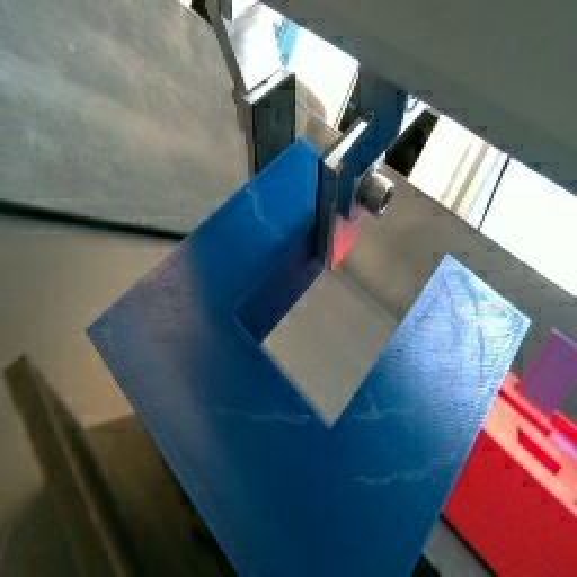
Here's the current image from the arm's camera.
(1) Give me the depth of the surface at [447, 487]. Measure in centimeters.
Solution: 12.8 centimetres
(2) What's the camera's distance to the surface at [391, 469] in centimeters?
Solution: 13.0 centimetres
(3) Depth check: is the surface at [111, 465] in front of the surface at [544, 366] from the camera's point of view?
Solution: yes
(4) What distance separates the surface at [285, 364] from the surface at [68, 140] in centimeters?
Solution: 19.8 centimetres
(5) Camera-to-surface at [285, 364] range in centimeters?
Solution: 26.5 centimetres
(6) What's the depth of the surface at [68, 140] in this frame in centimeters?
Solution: 25.0 centimetres
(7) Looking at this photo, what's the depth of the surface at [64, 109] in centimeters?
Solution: 25.2 centimetres
